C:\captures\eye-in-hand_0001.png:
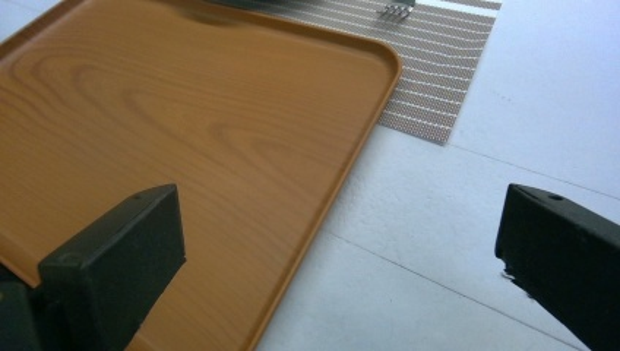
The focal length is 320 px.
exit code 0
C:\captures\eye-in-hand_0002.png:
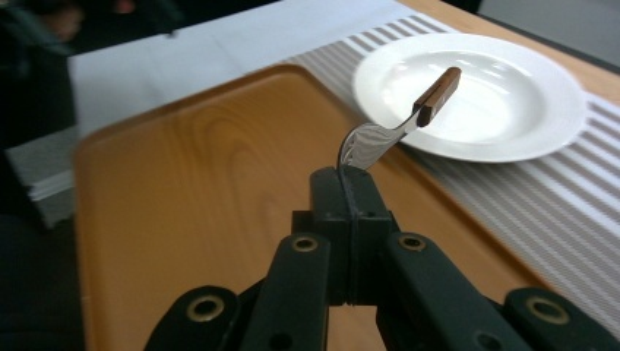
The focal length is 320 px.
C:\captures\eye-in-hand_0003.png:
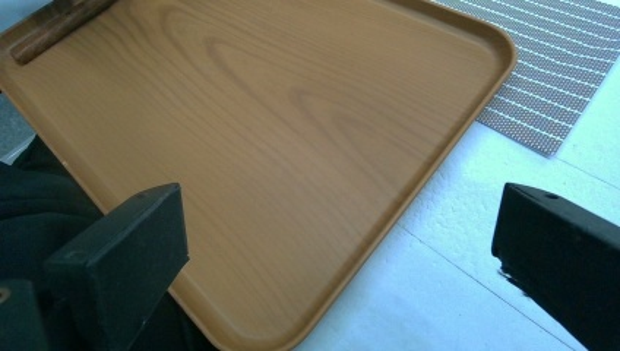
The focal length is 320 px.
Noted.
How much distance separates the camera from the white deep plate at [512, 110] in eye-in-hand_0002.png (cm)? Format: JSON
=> {"answer_cm": 31.1}
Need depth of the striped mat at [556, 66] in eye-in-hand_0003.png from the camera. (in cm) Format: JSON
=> {"answer_cm": 21.8}
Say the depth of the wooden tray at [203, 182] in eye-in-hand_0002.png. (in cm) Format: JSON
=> {"answer_cm": 28.8}
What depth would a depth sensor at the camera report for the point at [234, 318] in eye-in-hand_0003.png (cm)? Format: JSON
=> {"answer_cm": 16.3}
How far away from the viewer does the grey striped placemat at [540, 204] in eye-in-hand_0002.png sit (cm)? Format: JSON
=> {"answer_cm": 25.3}
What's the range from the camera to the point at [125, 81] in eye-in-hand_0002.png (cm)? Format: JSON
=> {"answer_cm": 41.2}
